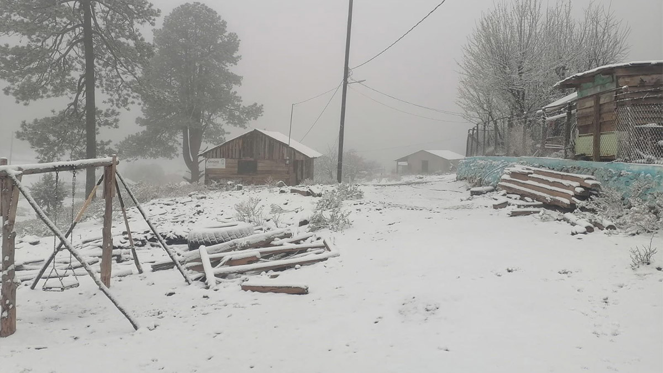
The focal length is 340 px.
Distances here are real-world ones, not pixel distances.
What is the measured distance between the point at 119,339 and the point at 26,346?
959 mm

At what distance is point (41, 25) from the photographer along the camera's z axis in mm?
15367

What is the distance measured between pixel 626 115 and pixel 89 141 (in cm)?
2068

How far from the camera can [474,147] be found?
22.0 m

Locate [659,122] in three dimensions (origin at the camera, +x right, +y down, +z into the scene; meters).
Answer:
(9.11, -1.76, 9.52)

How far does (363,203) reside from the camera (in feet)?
42.0

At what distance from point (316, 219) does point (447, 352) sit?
6.47 m

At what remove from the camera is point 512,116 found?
19078mm

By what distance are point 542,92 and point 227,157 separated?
20.3 metres

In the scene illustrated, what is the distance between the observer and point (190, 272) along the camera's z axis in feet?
22.2

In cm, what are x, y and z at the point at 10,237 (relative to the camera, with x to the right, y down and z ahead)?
(-405, 65, 433)

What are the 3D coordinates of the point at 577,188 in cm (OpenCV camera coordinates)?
(586, 5, 817)

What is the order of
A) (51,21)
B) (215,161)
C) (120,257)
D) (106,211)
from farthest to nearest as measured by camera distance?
1. (215,161)
2. (51,21)
3. (120,257)
4. (106,211)

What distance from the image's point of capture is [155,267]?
7.13m

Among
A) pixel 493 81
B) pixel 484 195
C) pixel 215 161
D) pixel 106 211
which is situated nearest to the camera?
pixel 106 211

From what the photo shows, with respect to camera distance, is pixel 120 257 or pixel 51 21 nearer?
pixel 120 257

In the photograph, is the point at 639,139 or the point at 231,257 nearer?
the point at 231,257

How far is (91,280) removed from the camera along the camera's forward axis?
21.6 feet

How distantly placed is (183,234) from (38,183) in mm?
17988

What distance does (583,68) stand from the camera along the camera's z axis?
2283 cm

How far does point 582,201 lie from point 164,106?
66.0 ft

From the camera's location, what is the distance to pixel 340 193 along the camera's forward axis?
13.7 metres

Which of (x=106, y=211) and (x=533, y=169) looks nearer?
(x=106, y=211)
